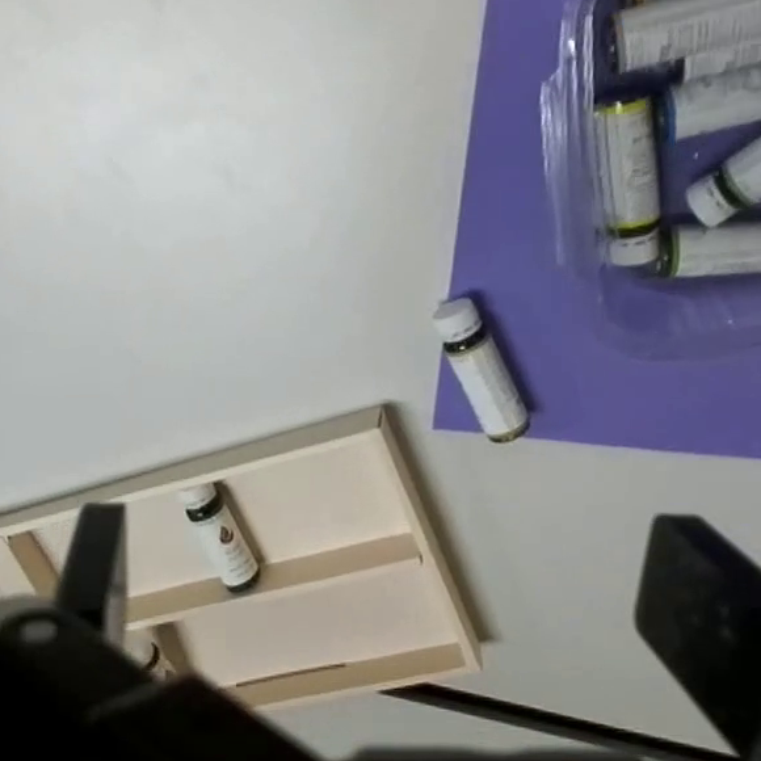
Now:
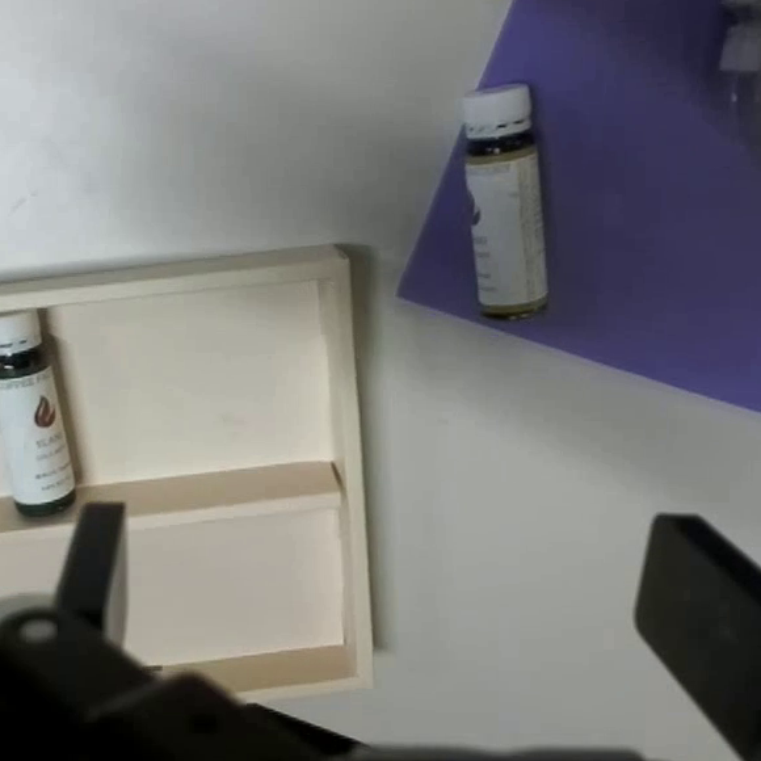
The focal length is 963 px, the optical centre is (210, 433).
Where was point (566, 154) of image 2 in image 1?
[521, 327]
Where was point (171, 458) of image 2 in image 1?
[313, 543]
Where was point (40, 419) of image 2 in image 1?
[223, 539]
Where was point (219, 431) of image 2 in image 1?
[339, 524]
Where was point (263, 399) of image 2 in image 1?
[361, 503]
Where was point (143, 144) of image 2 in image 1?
[248, 375]
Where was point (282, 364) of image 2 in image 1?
[367, 481]
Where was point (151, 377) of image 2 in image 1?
[288, 500]
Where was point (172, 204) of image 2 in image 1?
[274, 403]
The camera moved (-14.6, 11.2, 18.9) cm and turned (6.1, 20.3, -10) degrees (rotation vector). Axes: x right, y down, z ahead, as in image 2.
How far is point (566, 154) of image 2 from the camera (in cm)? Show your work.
Same point in image 1: (521, 327)
Lens distortion: small
Without the rotation = (521, 327) rotated by (-6.1, -20.3, 10) degrees = (174, 457)
Parallax in x = 174 - 566 = -392 px
Pixels from centre = 174 - 210 = -36 px
Depth = (focal length * move right - pixels from centre * move ahead) / parallax = (963 * (-14.6) - (-36) * 18.9) / (-392) = (-14059.8 - (-680.4)) / (-392) = -13379.4 / (-392) = 34.1 cm
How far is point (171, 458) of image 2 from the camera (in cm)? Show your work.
Same point in image 1: (313, 543)
Lens distortion: small
Without the rotation = (313, 543) rotated by (-6.1, -20.3, 10) degrees = (-65, 640)
Parallax in x = -65 - 171 = -236 px
Pixels from centre = -65 - 210 = -275 px
Depth = (focal length * move right - pixels from centre * move ahead) / parallax = (963 * (-14.6) - (-275) * 18.9) / (-236) = (-14059.8 - (-5197.5)) / (-236) = -8862.3 / (-236) = 37.6 cm
